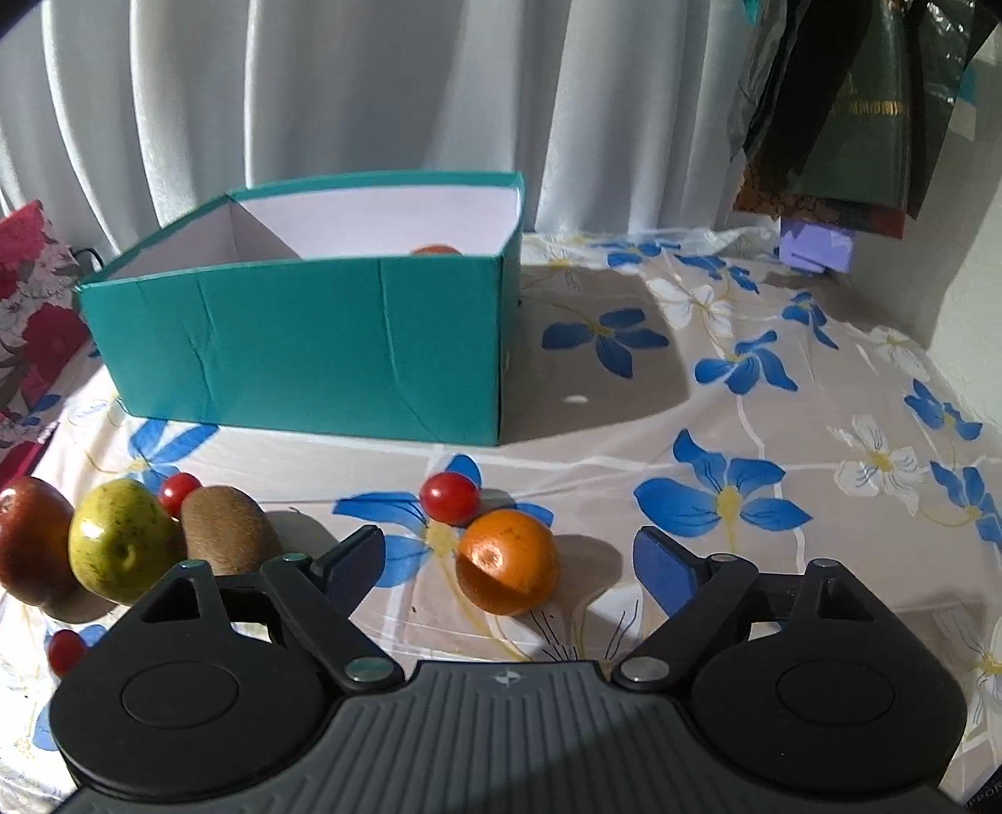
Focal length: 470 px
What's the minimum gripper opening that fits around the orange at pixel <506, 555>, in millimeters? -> 38 mm
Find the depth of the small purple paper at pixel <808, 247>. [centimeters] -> 35.6 cm
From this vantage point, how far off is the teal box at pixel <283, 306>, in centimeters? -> 20.5 cm
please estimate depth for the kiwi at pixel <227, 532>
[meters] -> 0.167 m
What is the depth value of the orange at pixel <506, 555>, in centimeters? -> 16.1 cm
